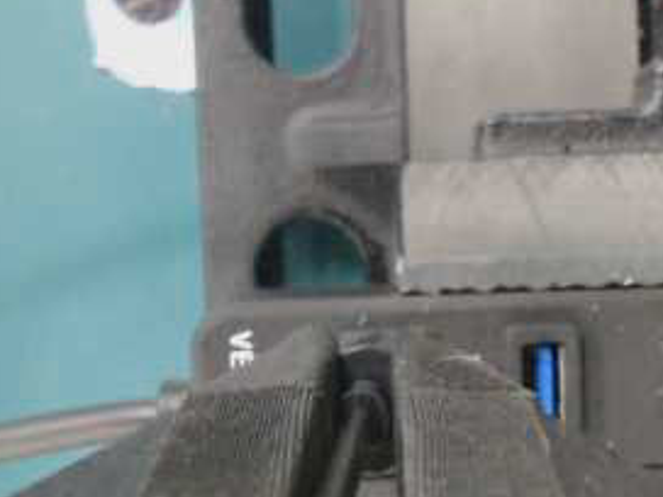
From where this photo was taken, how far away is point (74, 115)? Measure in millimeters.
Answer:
It's about 255mm away.
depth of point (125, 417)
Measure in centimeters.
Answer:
It's roughly 21cm from the lens.
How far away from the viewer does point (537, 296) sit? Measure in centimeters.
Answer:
Approximately 20cm.
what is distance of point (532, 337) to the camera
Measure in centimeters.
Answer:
Depth: 20cm.
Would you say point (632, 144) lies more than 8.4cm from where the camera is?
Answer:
Yep.
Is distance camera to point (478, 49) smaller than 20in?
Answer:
Yep.
